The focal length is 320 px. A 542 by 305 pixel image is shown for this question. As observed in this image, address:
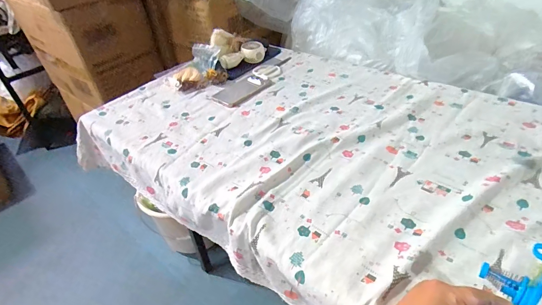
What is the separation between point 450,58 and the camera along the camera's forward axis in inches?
34.54

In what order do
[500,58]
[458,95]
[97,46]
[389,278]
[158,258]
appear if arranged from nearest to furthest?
1. [389,278]
2. [458,95]
3. [500,58]
4. [97,46]
5. [158,258]

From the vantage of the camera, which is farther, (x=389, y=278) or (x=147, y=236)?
(x=147, y=236)

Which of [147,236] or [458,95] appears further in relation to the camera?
[147,236]

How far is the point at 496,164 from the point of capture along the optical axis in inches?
21.99

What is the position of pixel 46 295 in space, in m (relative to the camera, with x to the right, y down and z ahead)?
(-1.086, 0.691, 1.539)

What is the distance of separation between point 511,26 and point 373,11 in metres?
0.421

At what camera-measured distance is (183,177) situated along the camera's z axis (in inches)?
23.25

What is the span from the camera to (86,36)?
121.5 centimetres

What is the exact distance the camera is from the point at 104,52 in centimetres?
130.8

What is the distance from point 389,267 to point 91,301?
4.720ft

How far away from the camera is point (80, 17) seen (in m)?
1.165

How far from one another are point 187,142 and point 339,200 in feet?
1.128

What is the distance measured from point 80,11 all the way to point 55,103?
1.158m

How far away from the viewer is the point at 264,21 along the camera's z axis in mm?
1201

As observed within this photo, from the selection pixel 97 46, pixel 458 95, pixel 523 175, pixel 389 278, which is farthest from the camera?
pixel 97 46

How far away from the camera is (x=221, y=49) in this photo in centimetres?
90.0

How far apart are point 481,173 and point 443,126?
0.142m

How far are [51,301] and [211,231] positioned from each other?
1.448 metres

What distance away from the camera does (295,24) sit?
107.3 cm

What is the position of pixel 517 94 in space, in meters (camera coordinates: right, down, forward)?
(0.548, -0.129, 0.717)

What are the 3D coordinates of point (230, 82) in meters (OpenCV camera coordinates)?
(-0.110, -0.192, 0.871)

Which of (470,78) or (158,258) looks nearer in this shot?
(470,78)
